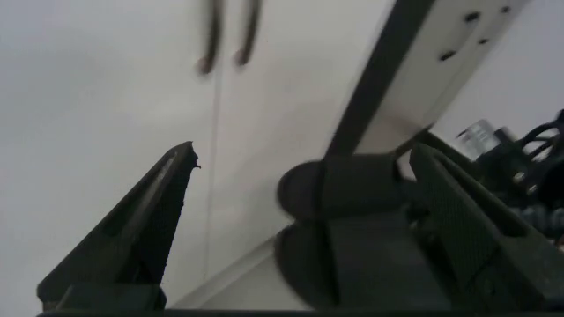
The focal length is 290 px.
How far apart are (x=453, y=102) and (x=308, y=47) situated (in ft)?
3.70

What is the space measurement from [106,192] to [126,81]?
0.355ft

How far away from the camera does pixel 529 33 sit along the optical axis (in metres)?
0.98

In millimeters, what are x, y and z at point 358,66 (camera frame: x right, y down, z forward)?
(132, -159, 478)

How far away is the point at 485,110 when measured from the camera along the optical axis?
115.9 cm

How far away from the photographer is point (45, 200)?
229 mm

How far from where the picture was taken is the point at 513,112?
1095 mm

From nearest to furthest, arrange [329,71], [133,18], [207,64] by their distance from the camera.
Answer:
[133,18] → [207,64] → [329,71]

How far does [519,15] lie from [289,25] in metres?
1.11

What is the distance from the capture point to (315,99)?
0.45 m

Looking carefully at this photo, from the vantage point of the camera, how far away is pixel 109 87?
8.71 inches

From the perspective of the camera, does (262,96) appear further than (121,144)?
Yes

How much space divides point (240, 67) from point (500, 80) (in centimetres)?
120.4

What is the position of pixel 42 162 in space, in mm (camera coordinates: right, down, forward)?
(-176, 1, 213)

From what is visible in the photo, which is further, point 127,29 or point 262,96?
point 262,96

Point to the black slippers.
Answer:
(343,230)

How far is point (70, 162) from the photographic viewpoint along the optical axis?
0.23 metres

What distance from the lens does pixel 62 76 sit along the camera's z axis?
0.20 meters
